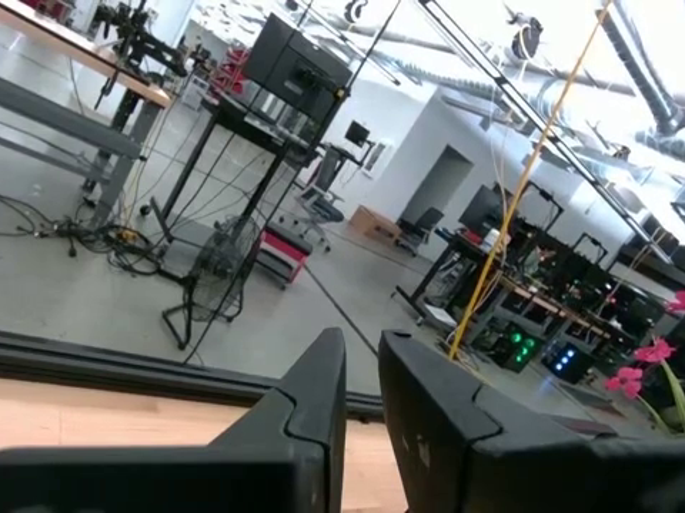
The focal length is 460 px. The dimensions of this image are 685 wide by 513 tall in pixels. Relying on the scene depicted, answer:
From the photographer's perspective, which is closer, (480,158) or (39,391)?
(39,391)

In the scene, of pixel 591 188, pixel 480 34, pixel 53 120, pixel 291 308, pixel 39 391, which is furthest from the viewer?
pixel 591 188

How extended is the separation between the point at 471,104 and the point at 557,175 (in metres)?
1.095

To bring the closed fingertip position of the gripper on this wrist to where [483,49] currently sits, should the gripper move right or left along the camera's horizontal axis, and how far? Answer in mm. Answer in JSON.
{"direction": "right", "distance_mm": 1164}

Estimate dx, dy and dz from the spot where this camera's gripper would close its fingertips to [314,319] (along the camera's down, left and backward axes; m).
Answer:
(0.389, 0.187, -2.859)

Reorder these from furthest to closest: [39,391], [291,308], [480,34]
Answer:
[480,34], [291,308], [39,391]

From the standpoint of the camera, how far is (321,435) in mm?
60

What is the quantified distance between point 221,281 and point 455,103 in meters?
3.437

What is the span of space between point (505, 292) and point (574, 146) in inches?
63.58

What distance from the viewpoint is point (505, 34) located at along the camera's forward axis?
12.898 ft

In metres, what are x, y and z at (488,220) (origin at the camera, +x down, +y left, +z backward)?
(-0.321, -1.291, -4.190)

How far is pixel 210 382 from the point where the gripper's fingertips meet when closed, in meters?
0.334

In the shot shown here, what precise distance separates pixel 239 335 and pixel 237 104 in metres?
1.251

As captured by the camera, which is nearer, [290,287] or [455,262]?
[290,287]

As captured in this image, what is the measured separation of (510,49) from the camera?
13.052 ft

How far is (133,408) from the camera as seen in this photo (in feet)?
1.138

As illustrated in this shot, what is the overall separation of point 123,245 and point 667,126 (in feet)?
13.747

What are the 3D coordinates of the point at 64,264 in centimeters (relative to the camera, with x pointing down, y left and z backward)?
(3.4, 118.7, -189.7)

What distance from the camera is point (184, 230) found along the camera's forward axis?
8.781 ft

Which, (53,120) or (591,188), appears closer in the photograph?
(53,120)

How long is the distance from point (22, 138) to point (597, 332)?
4950 millimetres

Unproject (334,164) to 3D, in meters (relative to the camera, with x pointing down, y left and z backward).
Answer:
(-0.905, 0.085, -4.578)

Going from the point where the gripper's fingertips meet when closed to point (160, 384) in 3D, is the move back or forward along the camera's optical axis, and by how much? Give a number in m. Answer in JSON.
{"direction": "forward", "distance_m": 0.263}

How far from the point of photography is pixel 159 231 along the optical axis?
2615 millimetres

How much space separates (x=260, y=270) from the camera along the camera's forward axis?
10.591 feet

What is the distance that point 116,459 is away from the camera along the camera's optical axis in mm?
34

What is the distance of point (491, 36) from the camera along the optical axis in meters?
3.883
